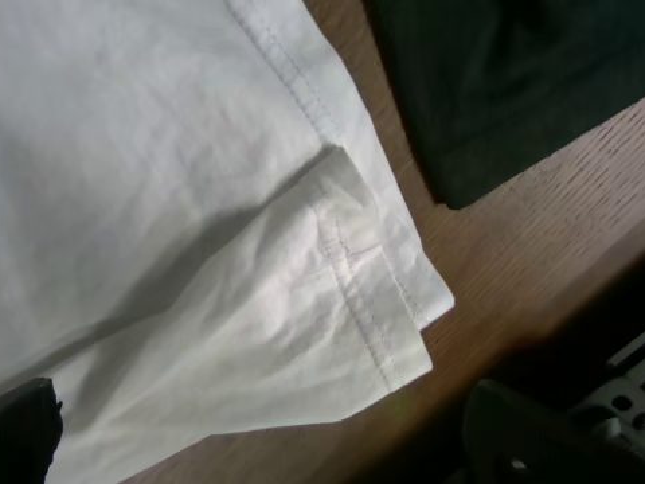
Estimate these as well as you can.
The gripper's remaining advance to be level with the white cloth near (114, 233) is 7.9 cm.
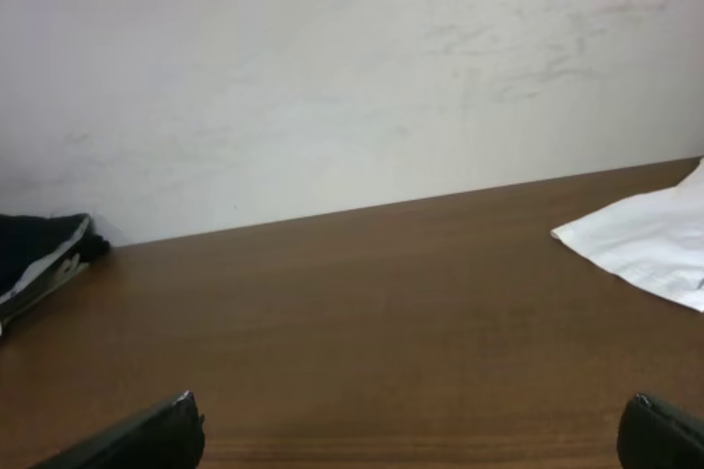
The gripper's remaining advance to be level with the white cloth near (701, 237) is 31.1 cm.
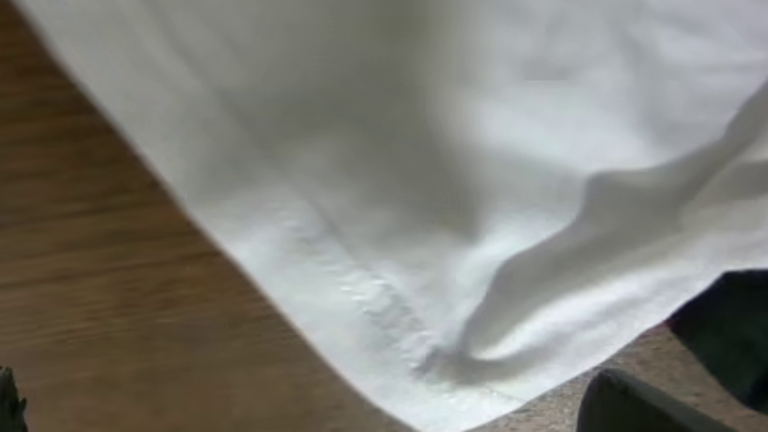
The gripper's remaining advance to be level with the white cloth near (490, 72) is 4.3 cm.
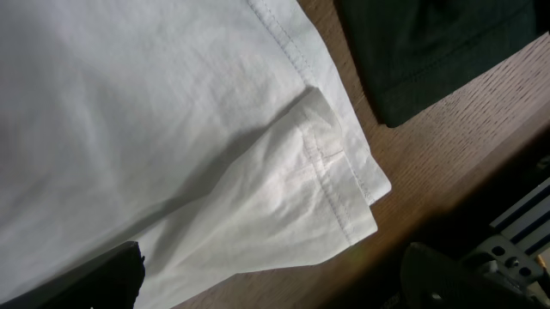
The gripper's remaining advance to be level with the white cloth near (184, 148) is 7.8 cm.
